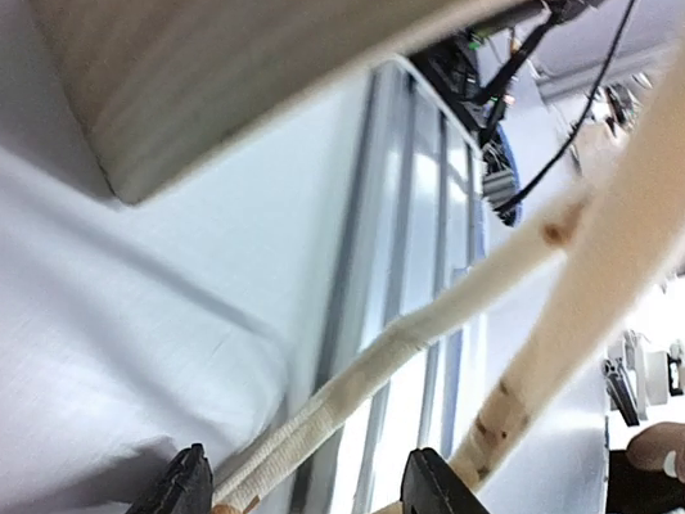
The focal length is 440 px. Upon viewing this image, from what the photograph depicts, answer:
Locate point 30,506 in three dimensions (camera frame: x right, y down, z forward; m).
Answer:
(-0.063, 0.052, 0.063)

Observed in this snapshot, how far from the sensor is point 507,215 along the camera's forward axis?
25.8 cm

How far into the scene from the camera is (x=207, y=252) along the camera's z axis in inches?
4.45

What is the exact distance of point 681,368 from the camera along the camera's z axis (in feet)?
2.261

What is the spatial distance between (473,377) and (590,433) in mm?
364

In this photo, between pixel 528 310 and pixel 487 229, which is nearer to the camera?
pixel 487 229

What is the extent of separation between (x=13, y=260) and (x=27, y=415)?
1.29 inches

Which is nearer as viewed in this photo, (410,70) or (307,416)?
(307,416)

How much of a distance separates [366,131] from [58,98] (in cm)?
12.6

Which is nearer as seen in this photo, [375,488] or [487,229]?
[375,488]

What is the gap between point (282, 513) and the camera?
0.111 meters

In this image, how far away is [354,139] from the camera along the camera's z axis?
17.7 cm

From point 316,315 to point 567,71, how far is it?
52.8cm

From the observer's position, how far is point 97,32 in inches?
2.95

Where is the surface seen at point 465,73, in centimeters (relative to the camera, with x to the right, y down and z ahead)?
(7.7, -11.2, 24.6)

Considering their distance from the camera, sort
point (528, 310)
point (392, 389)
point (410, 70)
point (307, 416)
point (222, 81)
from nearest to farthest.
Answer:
1. point (222, 81)
2. point (307, 416)
3. point (392, 389)
4. point (410, 70)
5. point (528, 310)

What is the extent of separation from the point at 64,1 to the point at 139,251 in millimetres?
65

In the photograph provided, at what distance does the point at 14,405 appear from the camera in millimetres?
67

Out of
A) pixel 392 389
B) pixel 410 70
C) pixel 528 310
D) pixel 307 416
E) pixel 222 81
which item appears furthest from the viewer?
pixel 528 310

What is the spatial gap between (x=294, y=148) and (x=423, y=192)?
0.067 m

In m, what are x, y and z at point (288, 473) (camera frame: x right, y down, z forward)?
(-0.014, 0.060, 0.111)

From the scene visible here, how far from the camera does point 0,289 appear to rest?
2.76 inches

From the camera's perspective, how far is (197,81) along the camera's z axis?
0.228 ft
